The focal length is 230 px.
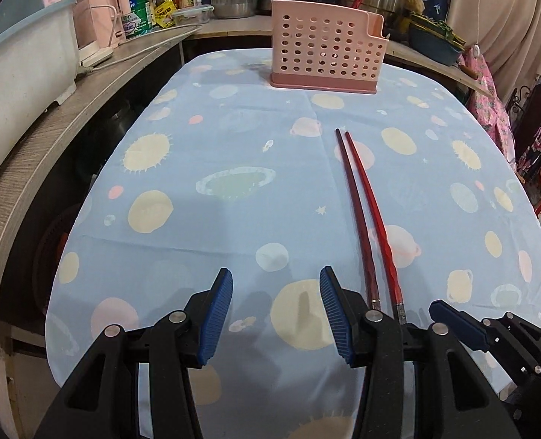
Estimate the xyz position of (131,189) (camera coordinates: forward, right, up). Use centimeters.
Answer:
(20.8, -14.5, 3.0)

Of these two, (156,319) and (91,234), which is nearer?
(156,319)

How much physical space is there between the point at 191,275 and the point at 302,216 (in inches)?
4.00

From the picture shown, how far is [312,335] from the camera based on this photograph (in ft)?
0.466

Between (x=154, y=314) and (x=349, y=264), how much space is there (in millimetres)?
154

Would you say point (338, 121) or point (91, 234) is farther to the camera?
point (338, 121)

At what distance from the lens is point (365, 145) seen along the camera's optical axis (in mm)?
245

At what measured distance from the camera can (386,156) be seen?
23.8 cm

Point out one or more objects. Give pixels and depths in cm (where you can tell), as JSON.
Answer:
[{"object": "white tub", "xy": [18, 58]}, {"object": "blue planet-print tablecloth", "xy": [236, 148], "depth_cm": 23.8}, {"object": "wooden counter", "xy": [49, 133]}, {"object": "pink perforated utensil holder", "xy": [325, 62], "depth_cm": 28.3}, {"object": "blue bowl", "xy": [432, 41]}]

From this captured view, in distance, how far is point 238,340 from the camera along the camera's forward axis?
0.140 meters

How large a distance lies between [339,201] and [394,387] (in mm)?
173

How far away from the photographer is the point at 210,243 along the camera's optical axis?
0.587ft

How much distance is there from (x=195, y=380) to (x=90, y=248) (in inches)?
6.05

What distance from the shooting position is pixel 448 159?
9.61 inches

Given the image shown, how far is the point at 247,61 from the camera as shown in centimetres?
39.5

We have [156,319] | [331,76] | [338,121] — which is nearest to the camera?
[156,319]

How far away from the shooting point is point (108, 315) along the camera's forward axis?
0.460 ft

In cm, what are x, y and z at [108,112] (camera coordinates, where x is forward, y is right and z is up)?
(38.9, -37.2, 23.8)
